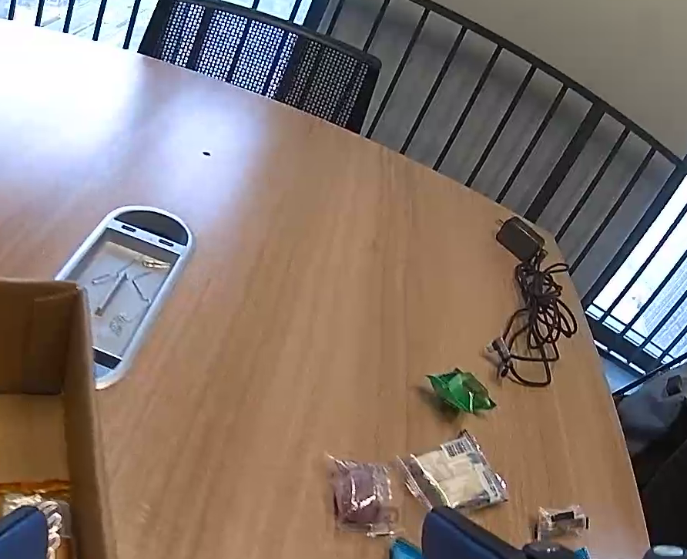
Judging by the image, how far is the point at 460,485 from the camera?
42.4 centimetres

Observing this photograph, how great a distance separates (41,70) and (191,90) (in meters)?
0.232

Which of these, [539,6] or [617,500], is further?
[539,6]

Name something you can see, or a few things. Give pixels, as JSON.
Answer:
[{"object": "metal cable hatch", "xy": [132, 291]}, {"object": "open cardboard box", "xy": [82, 415]}]

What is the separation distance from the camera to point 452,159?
5.938 ft

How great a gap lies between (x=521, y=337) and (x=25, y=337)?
563 millimetres

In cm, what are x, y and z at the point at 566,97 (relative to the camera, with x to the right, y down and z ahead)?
(70.5, -57.8, 164.1)

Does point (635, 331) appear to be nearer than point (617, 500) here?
No

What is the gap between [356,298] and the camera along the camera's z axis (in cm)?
58.9

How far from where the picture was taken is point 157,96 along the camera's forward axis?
0.782 metres

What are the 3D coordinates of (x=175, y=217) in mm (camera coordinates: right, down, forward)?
(-168, -65, 566)

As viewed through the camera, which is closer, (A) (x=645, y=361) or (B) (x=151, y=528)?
(B) (x=151, y=528)

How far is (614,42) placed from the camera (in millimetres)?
1568

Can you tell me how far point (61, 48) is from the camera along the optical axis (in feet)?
2.689

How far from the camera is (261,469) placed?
1.239 ft

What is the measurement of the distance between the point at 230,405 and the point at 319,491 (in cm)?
9.2

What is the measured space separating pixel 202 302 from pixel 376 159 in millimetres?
506

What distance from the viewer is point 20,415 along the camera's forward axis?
0.314 meters
